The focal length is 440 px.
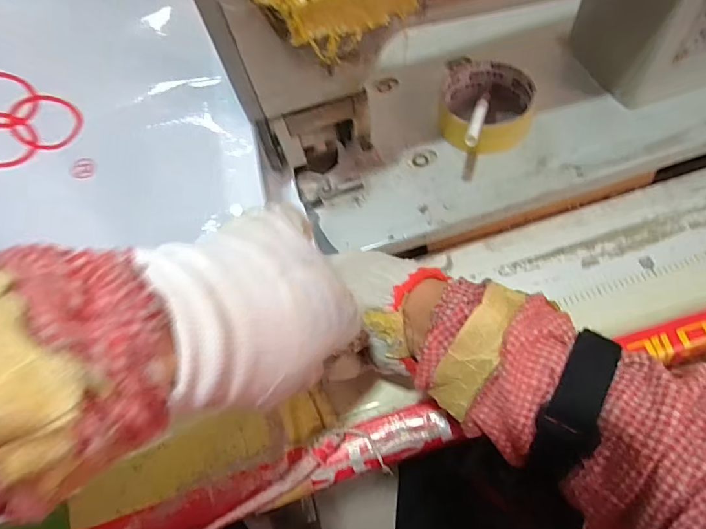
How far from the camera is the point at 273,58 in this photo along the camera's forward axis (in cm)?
25.3

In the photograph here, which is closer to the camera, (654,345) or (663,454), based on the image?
(663,454)

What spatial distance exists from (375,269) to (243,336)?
122 millimetres

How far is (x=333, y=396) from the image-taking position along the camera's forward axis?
0.332m

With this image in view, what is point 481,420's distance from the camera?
8.93 inches

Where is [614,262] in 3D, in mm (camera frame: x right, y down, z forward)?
(223, -2, 355)

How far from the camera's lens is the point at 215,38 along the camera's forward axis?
237mm

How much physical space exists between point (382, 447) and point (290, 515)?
69.4cm

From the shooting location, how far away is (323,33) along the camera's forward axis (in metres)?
0.233

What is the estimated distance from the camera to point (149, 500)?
297mm

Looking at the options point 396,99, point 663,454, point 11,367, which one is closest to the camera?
point 11,367

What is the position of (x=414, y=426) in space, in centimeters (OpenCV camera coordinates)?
(4.5, 11.7, 31.0)

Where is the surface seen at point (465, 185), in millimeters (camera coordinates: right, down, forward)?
(92, -64, 348)

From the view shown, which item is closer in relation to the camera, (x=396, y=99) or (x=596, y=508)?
(x=596, y=508)

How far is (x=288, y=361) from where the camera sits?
0.177m

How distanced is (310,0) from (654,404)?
255mm

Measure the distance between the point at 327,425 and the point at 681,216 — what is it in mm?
355

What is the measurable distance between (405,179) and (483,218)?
0.072 meters

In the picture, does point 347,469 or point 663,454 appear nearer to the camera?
point 663,454

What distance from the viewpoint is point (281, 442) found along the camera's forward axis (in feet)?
1.001

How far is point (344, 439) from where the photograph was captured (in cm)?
31.0

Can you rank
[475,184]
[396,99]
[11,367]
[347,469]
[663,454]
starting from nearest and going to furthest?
1. [11,367]
2. [663,454]
3. [347,469]
4. [475,184]
5. [396,99]

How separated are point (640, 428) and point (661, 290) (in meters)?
0.206
